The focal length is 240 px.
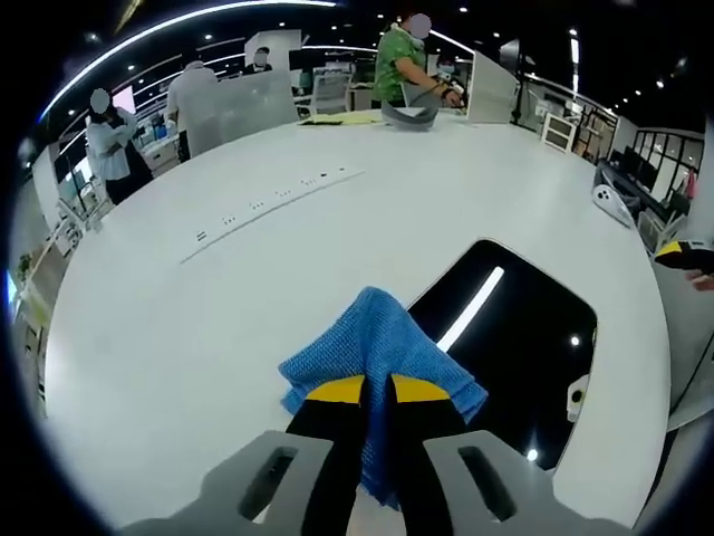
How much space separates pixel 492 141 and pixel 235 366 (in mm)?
841

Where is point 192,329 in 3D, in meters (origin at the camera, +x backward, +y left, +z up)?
(-0.152, 0.151, -0.047)

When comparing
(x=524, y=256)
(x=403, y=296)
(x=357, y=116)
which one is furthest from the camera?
(x=357, y=116)

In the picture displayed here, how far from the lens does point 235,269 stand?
0.659 feet

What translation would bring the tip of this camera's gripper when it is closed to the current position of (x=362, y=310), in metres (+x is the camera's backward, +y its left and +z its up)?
(-0.006, 0.003, 0.030)

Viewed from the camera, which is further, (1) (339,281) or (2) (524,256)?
(2) (524,256)

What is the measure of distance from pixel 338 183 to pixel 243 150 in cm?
41.1

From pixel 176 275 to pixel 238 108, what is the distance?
32.17 inches

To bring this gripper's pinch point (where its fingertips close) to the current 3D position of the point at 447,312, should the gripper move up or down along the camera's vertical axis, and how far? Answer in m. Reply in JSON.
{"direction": "up", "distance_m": 0.023}

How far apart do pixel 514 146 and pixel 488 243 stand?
2.202 ft

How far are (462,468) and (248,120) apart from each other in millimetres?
1035

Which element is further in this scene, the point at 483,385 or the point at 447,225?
the point at 447,225

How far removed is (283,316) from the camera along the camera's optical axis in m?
0.17

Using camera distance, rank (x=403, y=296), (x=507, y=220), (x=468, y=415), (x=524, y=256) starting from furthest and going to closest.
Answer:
1. (x=507, y=220)
2. (x=524, y=256)
3. (x=403, y=296)
4. (x=468, y=415)

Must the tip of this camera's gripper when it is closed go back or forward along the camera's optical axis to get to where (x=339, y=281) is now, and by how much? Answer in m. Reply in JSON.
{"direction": "forward", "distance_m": 0.068}

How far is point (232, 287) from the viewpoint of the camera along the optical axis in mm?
185

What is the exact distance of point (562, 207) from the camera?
0.32m

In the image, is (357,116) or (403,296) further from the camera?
(357,116)

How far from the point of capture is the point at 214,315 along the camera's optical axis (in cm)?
16.4

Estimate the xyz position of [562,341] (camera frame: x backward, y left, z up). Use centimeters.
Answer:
(-14.2, -15.8, -5.5)

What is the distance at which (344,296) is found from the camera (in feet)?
0.60

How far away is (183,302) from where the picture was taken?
0.17m

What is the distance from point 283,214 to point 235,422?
8.92 inches

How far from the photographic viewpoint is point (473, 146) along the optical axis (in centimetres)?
51.1

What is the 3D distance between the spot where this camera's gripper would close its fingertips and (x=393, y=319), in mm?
30

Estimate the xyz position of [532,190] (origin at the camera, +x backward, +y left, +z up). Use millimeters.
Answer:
(-350, -304, 158)

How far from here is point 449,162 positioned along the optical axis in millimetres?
399
